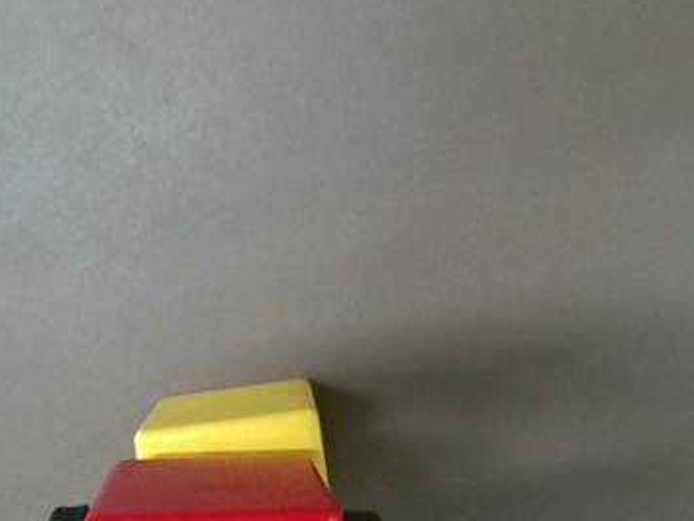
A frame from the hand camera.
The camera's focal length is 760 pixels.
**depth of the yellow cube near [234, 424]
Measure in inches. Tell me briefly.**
The yellow cube near [234, 424] appears at a camera distance of 8.0 inches.

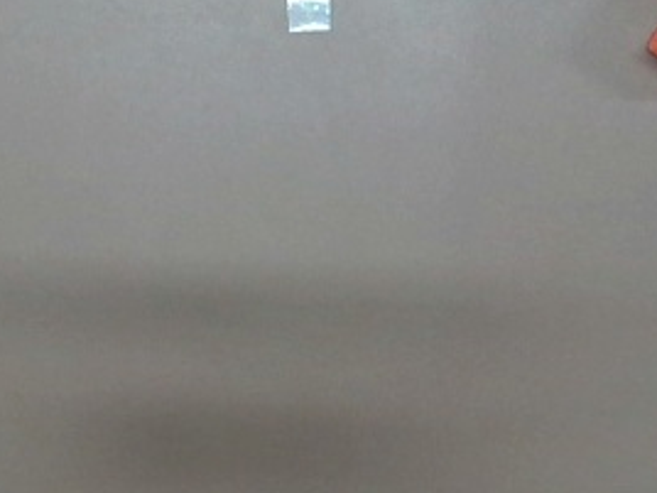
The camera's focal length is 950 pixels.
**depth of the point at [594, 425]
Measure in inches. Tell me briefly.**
The point at [594, 425] appears at a camera distance of 23.4 inches.

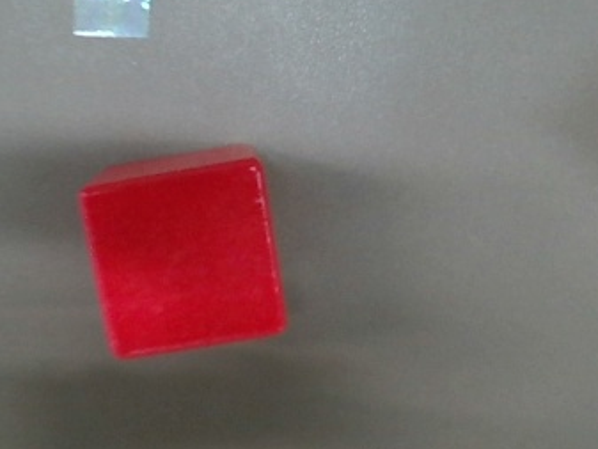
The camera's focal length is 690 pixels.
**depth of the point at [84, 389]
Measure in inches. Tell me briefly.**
The point at [84, 389] appears at a camera distance of 9.3 inches.

